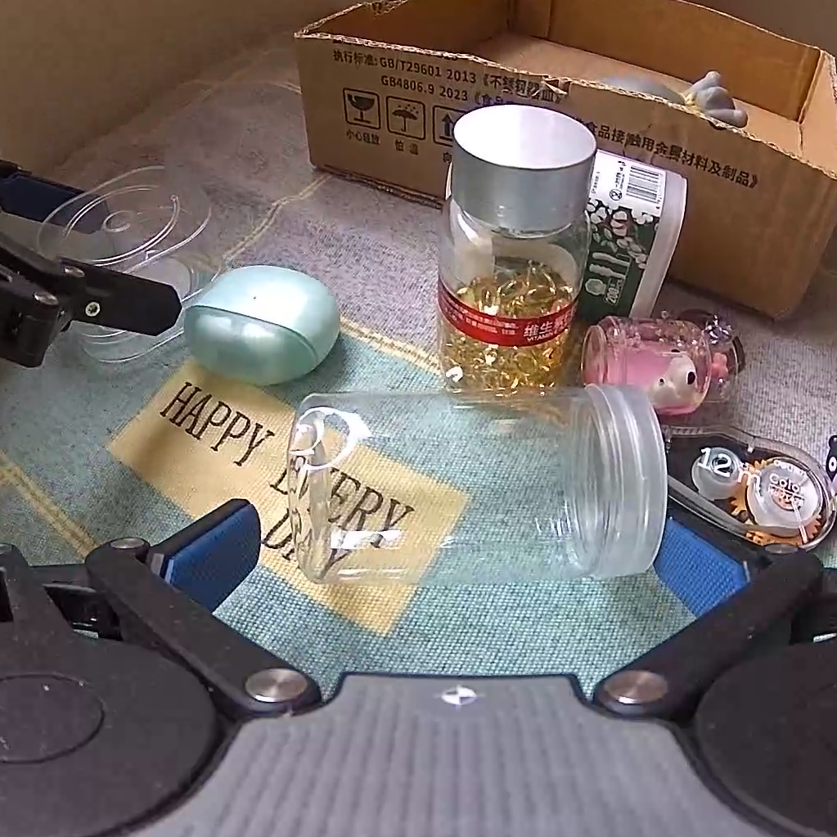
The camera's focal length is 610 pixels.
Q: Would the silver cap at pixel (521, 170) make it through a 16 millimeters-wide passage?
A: no
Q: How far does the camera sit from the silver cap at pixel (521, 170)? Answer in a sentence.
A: The camera is 145 millimeters from the silver cap at pixel (521, 170).
